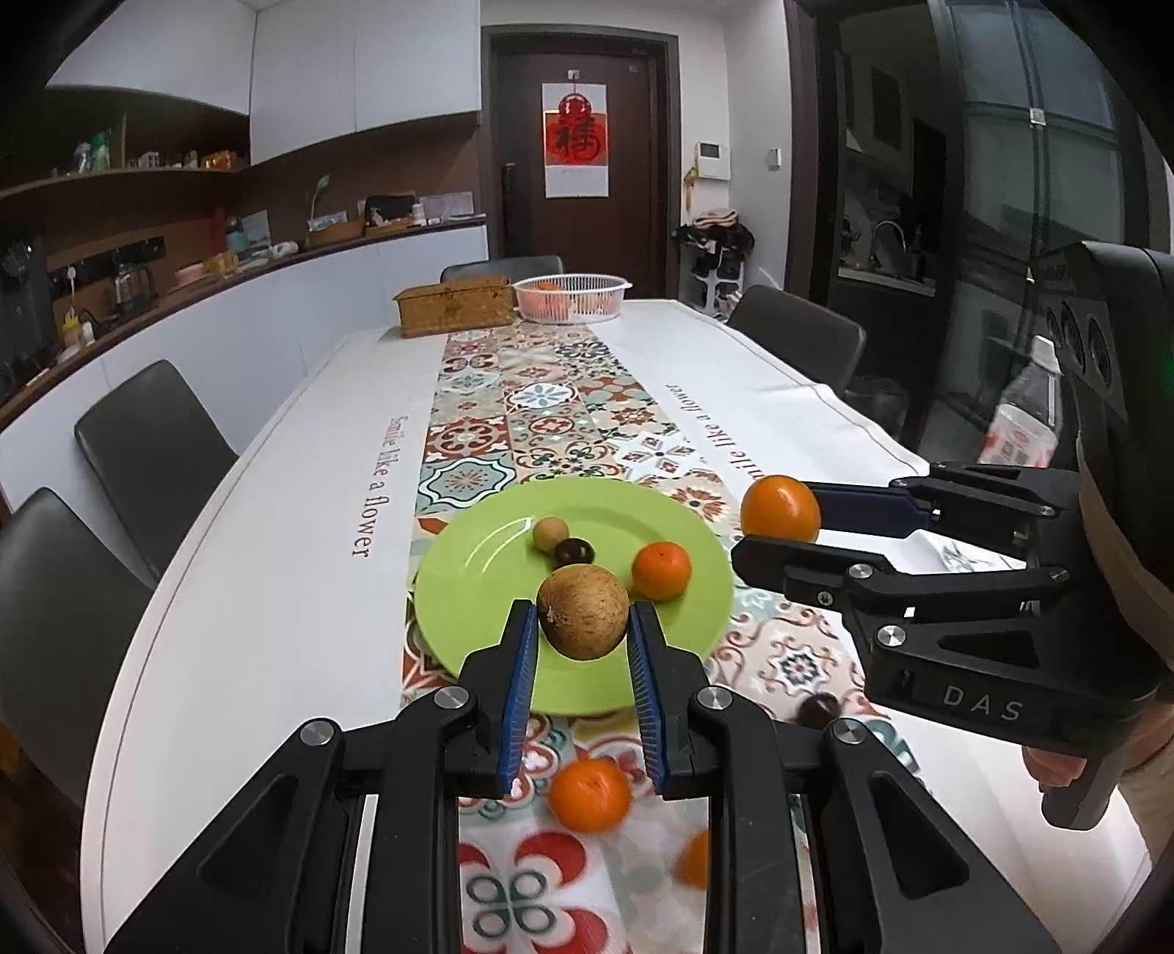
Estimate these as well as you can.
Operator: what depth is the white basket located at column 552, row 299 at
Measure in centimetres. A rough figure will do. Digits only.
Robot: 87
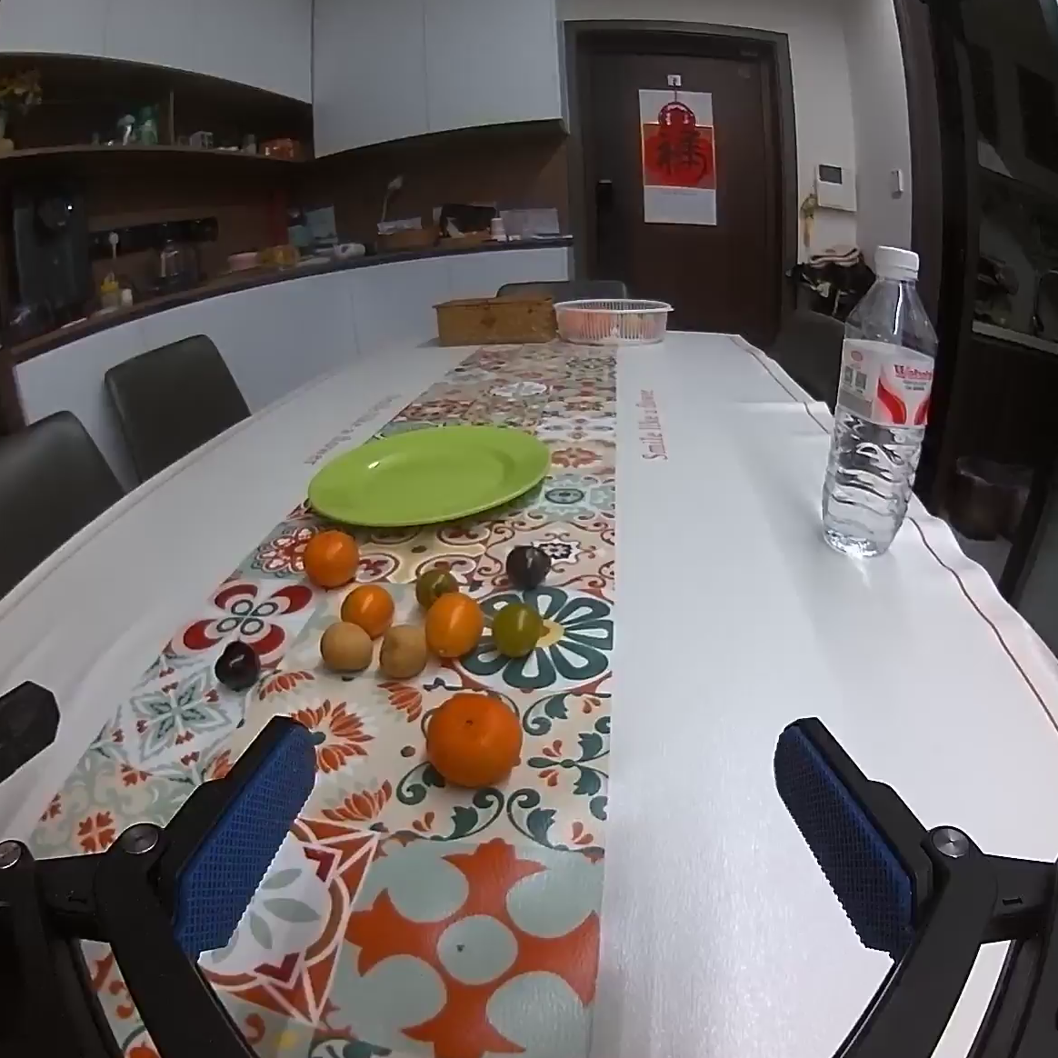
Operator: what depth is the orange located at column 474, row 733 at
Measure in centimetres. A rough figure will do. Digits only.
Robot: 22
